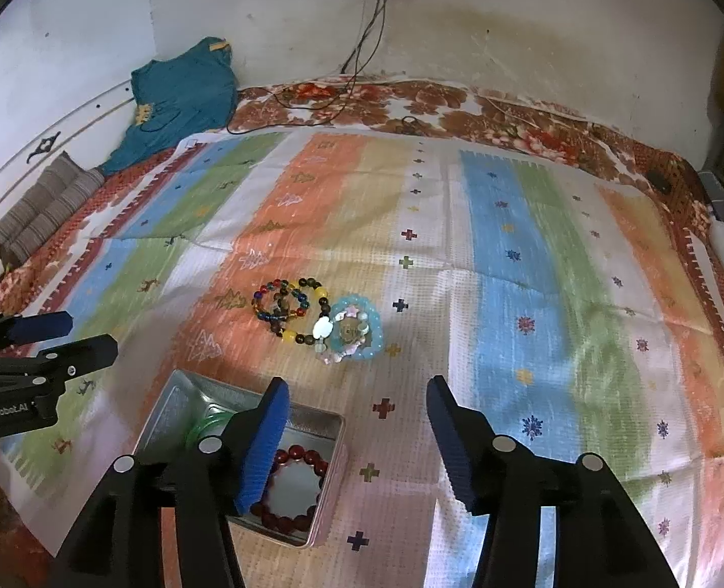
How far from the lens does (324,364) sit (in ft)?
0.928

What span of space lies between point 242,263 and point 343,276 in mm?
133

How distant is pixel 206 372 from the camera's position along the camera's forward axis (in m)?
0.273

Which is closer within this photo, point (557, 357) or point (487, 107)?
point (557, 357)

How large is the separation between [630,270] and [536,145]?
420 mm

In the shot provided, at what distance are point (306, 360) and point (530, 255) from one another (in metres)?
0.313

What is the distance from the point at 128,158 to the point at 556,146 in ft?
3.780

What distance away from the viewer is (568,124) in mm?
645

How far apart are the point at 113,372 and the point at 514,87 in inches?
43.72

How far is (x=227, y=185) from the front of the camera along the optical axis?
49.9 cm

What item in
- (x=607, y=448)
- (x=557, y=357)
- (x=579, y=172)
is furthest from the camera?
(x=579, y=172)

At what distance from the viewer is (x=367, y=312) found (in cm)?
31.7

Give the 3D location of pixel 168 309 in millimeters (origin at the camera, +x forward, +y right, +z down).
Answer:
(319, -230, 15)

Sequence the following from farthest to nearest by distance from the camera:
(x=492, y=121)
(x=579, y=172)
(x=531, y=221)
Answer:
(x=492, y=121), (x=579, y=172), (x=531, y=221)

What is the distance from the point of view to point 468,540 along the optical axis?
6.52 inches

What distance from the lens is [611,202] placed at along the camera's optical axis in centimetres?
49.7

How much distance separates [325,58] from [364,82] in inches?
6.34

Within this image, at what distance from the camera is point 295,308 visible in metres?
0.327

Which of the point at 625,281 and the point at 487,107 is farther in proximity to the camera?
the point at 487,107

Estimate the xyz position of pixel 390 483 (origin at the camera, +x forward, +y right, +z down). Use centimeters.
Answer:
(20.0, 2.1, 14.0)

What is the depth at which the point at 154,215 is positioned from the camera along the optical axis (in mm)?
462

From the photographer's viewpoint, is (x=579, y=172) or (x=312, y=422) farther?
(x=579, y=172)

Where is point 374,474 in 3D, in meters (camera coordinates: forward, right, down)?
(0.208, 0.010, 0.136)
